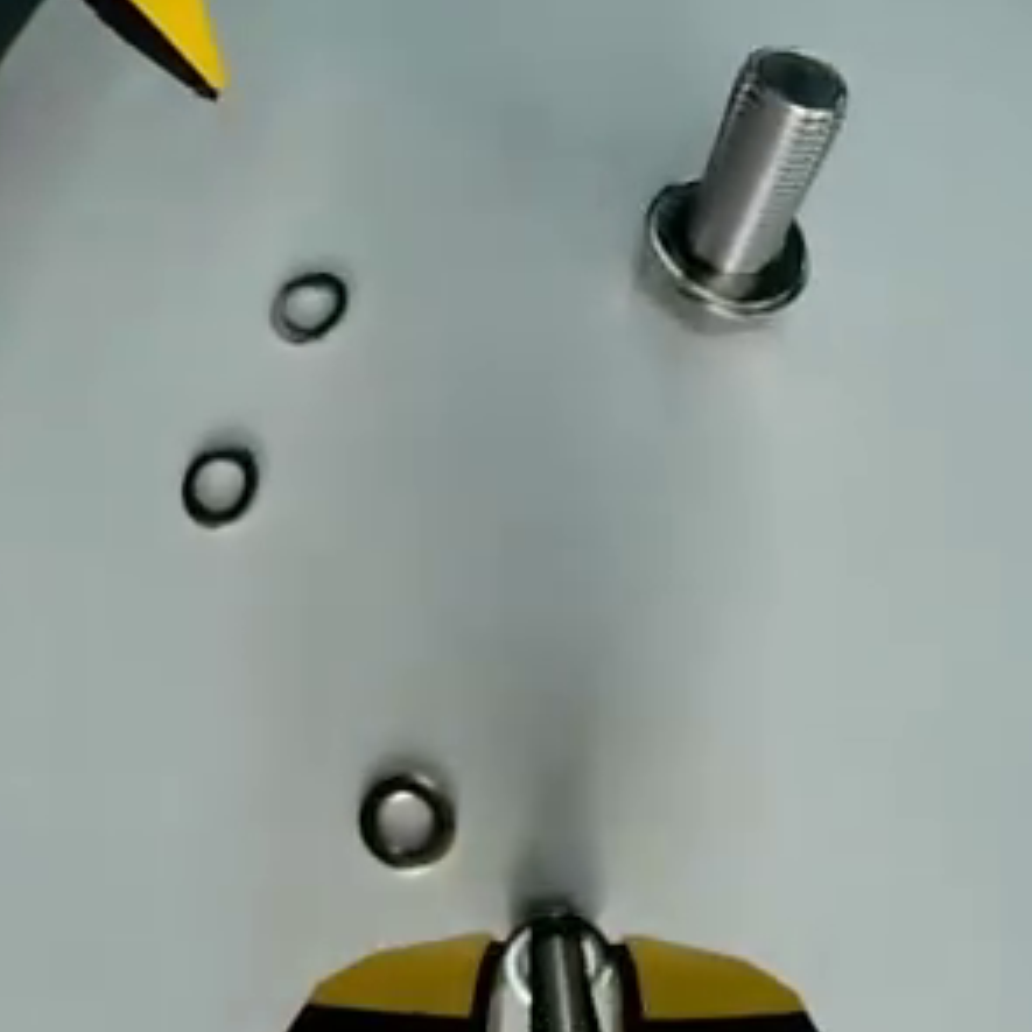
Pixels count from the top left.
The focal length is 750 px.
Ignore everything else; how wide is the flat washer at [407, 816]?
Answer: approximately 1.8 centimetres
